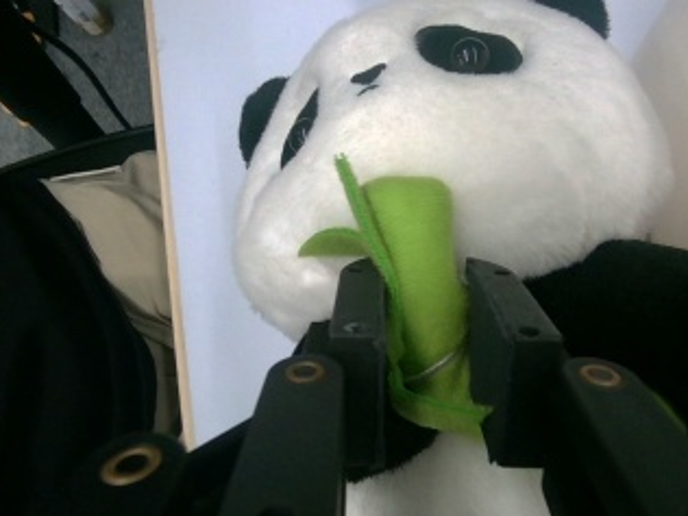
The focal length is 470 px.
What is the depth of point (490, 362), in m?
0.082
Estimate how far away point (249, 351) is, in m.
0.211
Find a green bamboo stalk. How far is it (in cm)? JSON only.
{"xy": [416, 262], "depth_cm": 9.1}
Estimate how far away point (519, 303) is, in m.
0.082
